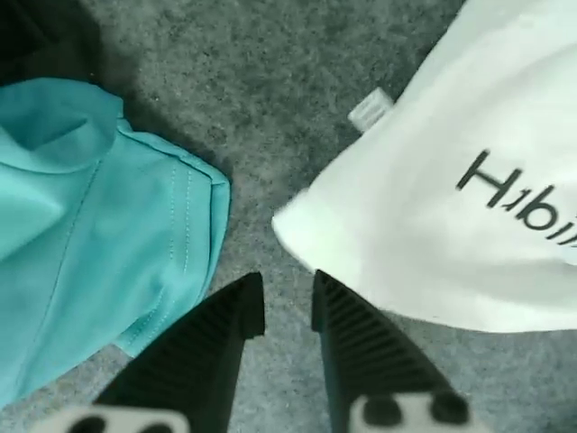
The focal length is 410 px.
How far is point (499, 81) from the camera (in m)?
0.144
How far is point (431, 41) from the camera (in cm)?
14.4
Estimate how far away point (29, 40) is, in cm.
14.1
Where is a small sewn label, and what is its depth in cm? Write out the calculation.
Location: (365, 115)
Edge pixels: (354, 125), (387, 95)
Span in the image = sqrt((387 - 354)^2 + (125 - 95)^2) = 45 px
Actual span: about 1.6 cm
Depth = focal length * actual span / span in the image = 410 * 1.6 / 45 = 14.6 cm
